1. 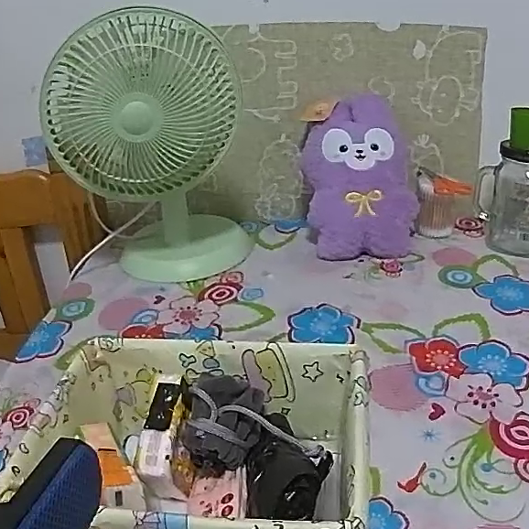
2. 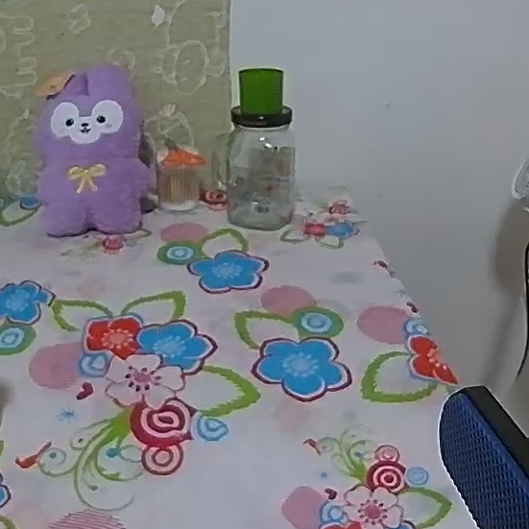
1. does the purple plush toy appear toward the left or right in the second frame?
left
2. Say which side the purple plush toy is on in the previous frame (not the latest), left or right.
right
